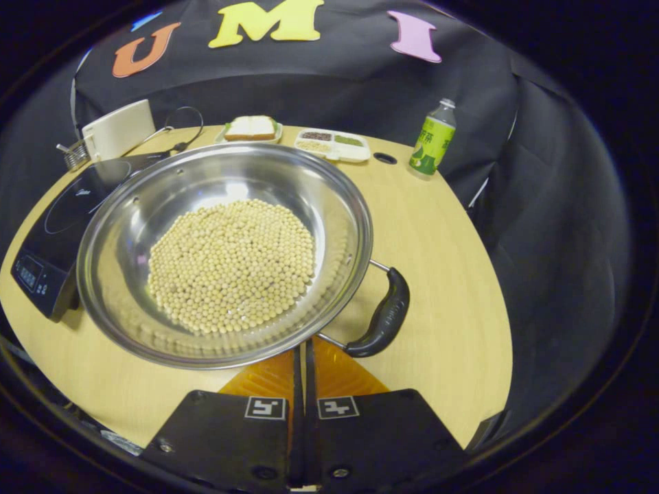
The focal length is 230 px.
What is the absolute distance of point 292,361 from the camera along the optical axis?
104 mm

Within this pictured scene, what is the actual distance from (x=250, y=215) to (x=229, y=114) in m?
0.63

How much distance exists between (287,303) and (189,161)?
217mm

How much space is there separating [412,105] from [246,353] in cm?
82.5

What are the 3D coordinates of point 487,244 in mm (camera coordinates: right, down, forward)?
(618, -16, 693)

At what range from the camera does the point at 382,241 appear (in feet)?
0.92

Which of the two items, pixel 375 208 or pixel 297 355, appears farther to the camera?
pixel 375 208

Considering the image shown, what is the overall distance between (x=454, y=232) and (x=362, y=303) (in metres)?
0.22

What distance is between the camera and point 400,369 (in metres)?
0.17

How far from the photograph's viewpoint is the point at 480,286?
256mm

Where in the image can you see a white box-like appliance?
(118, 130)

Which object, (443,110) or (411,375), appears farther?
(443,110)

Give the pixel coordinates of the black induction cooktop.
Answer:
(64,219)

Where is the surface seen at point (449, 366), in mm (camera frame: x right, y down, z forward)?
(136, 141, 177)

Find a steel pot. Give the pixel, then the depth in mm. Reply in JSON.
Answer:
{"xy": [133, 226], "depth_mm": 176}

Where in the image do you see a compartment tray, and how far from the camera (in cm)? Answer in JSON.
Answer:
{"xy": [331, 140], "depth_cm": 45.3}

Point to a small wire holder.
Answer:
[75,154]

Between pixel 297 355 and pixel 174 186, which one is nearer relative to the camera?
pixel 297 355

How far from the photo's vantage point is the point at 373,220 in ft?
1.00

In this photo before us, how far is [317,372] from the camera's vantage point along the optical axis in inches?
3.70

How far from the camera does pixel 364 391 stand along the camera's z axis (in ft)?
0.26

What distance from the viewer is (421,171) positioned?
0.41 meters

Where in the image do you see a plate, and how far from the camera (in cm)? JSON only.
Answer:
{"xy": [278, 134], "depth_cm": 45.3}
